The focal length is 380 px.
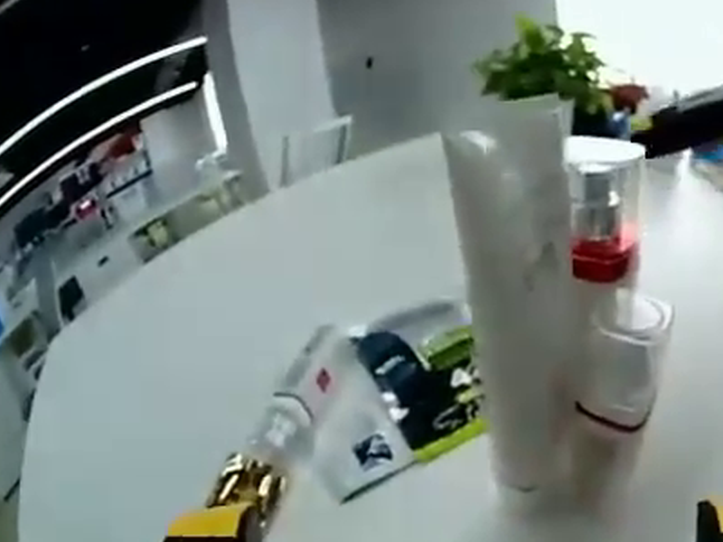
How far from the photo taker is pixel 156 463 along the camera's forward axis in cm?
27.2

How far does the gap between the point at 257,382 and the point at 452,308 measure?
7.40 inches

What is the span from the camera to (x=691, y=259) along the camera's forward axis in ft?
0.98

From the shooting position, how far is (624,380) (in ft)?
0.32

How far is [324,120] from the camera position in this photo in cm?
281.2

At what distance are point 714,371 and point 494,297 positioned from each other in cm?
23.1

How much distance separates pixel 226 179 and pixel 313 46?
1.18 metres

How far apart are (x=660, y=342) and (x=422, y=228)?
1.452 feet

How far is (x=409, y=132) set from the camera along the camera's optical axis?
303.3 cm

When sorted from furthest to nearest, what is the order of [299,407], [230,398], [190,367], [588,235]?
1. [190,367]
2. [230,398]
3. [299,407]
4. [588,235]

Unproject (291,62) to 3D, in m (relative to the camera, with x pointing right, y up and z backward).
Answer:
(-0.594, 1.512, -2.471)

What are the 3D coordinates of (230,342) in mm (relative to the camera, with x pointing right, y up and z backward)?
(-148, -71, -404)

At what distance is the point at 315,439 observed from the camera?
245 millimetres

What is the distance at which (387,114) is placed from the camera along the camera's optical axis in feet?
10.13

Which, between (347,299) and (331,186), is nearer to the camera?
(347,299)

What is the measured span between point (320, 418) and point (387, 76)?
313.8 centimetres

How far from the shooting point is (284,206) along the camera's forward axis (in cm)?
89.2

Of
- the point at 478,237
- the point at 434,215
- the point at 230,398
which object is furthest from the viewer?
the point at 434,215

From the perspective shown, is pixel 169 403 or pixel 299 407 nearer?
pixel 299 407

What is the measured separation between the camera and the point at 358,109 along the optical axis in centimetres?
326.7

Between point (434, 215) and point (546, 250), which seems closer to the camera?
point (546, 250)

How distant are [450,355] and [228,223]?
0.82 m

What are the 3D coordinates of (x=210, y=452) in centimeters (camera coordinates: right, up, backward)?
(-12.9, -13.3, -26.6)
